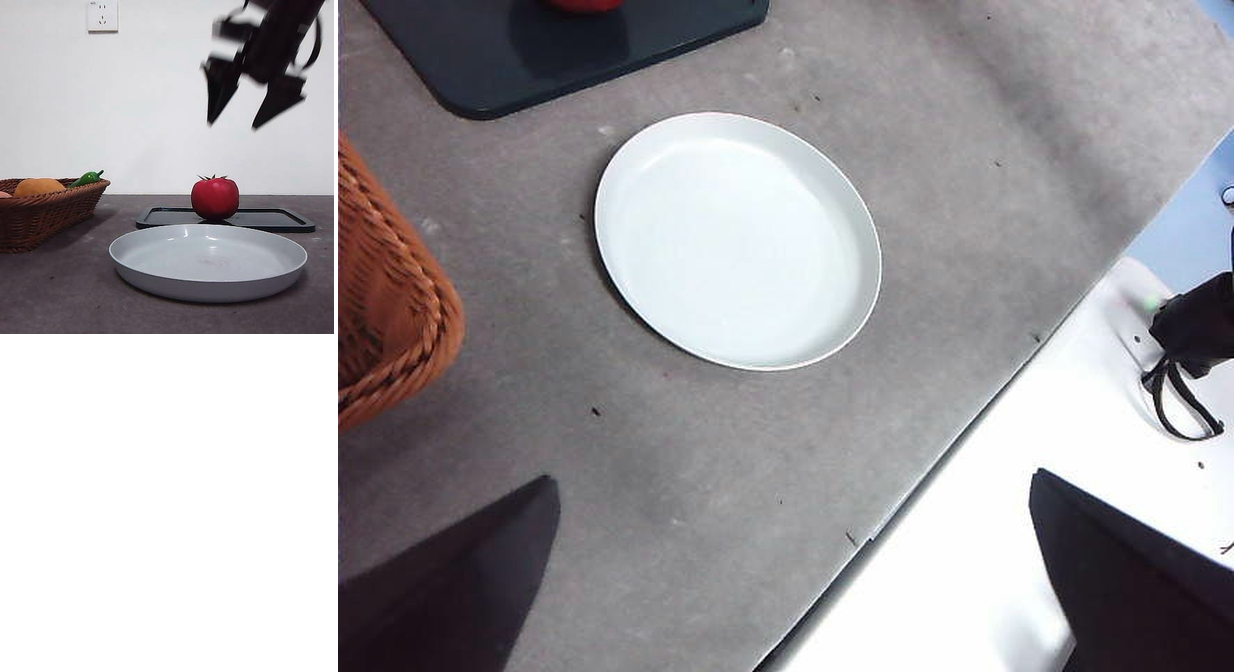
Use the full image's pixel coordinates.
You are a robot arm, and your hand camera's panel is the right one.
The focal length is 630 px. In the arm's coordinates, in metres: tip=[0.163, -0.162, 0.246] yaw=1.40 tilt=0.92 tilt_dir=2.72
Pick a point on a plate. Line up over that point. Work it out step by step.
Plate: pixel (737, 238)
Where the gripper would land: (658, 619)
Error right in the picture ≈ 0.027 m
Error up in the picture ≈ 0.228 m
Picture right, in the arm's axes = (cos(yaw), sin(yaw)) = (cos(1.40), sin(1.40)) = (0.170, 0.985)
Picture up, in the arm's axes = (-sin(yaw), cos(yaw)) = (-0.985, 0.170)
Move = error right · picture right + error up · picture up = 0.027 · (0.170, 0.985) + 0.228 · (-0.985, 0.170) = (-0.220, 0.065) m
Target = tip + move = (0.163, -0.162) + (-0.220, 0.065) = (-0.057, -0.097) m
Distance to move = √((-0.220)² + 0.065²) = 0.229 m
Lined up before the move (within 0.02 m)? 0.229 ≥ 0.02, so no
